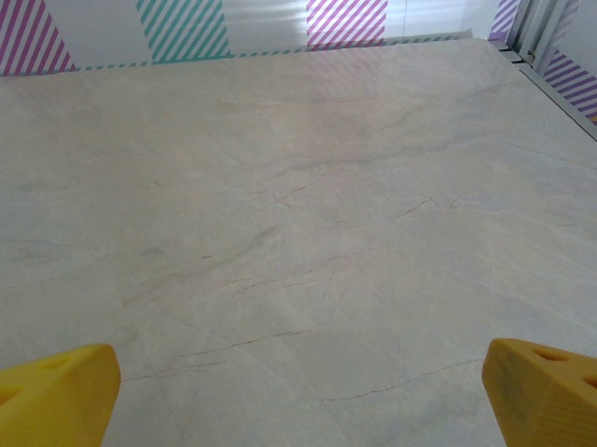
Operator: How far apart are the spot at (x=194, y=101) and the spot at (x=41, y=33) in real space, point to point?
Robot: 20.2 cm
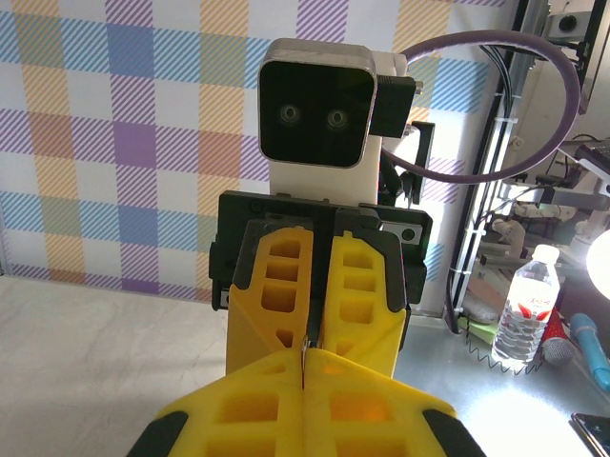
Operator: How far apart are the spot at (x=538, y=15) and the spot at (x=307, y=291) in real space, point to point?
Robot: 74.0 cm
